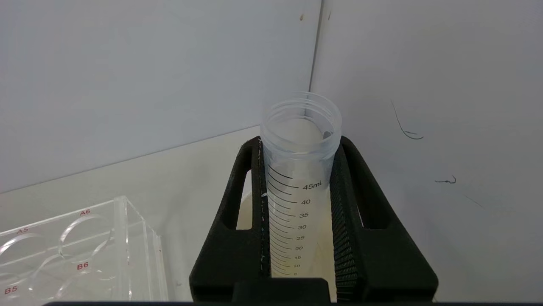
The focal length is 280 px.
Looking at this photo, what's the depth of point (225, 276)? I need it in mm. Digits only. 71
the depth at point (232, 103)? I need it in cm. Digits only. 29.3
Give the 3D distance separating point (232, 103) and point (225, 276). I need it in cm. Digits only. 24.1
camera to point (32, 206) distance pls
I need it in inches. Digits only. 10.3
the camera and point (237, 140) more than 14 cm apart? yes
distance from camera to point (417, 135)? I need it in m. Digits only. 0.186
